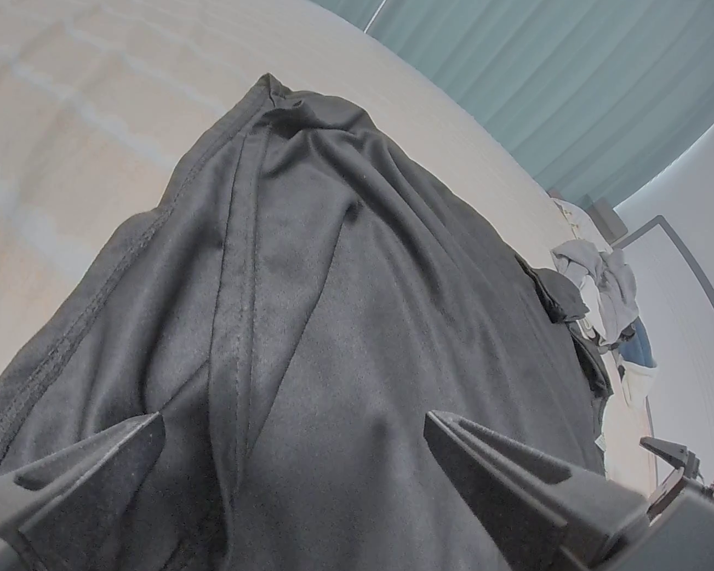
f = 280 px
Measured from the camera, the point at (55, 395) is two inches away.
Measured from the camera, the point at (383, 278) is seven inches away.
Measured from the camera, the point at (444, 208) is ten inches away.
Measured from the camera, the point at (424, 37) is forty-five inches away.
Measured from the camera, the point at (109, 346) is three inches away.
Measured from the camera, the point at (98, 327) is three inches away.
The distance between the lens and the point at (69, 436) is two inches.
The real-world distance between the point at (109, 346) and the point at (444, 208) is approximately eleven inches.
